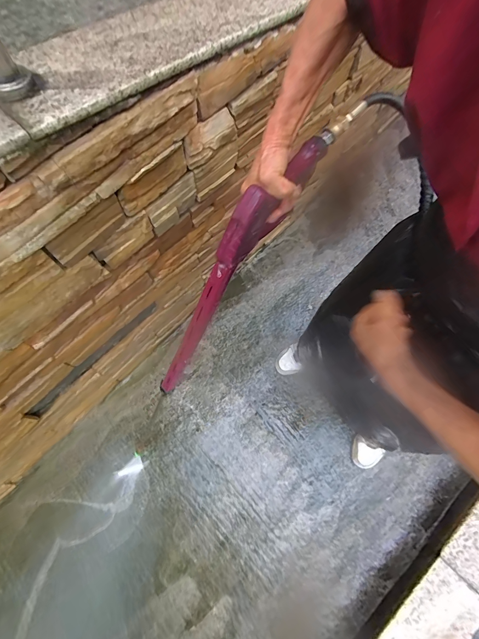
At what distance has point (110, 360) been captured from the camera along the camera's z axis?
1.019 meters

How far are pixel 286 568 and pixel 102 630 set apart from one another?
0.631 meters

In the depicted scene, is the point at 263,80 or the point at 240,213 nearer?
the point at 240,213

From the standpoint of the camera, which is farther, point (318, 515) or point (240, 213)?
point (318, 515)

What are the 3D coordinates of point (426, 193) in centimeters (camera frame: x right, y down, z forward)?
(31.2, -21.0, 52.0)

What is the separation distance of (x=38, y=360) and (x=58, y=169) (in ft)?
1.614

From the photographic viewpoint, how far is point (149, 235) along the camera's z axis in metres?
0.703

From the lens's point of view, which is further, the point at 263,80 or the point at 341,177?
the point at 341,177

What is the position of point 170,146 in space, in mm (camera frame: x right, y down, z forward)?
(-127, -317, 571)

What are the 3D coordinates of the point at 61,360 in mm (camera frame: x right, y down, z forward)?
(-465, 106, 813)

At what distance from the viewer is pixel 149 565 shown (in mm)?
1064

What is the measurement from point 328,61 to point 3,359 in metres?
0.777

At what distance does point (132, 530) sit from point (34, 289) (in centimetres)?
95.7

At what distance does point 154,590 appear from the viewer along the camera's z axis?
1.043 m

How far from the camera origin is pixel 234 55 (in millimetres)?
547

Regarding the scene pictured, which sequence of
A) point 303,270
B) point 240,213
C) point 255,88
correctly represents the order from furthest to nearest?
1. point 303,270
2. point 255,88
3. point 240,213

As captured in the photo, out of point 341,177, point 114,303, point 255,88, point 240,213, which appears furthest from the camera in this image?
point 341,177

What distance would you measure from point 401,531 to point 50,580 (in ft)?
3.926

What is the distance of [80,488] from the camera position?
1133 mm

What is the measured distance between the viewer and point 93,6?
821mm

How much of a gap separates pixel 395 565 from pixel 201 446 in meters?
0.739

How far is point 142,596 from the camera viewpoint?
104.0 cm

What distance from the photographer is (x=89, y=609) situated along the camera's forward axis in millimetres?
1032
